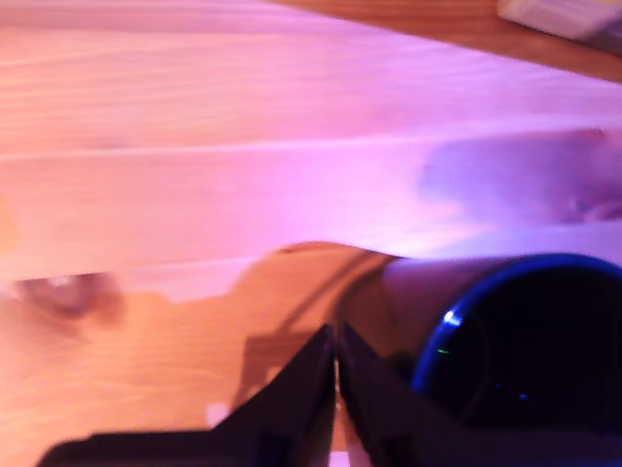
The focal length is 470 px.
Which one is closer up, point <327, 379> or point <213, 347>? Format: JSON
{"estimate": "point <327, 379>"}
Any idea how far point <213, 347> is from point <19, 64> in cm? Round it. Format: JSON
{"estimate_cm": 14}
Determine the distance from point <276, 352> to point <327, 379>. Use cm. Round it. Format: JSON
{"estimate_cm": 10}
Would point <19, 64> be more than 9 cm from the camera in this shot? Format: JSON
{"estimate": true}
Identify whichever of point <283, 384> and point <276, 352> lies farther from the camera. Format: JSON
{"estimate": "point <276, 352>"}
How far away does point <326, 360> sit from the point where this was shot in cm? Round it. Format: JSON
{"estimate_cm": 11}
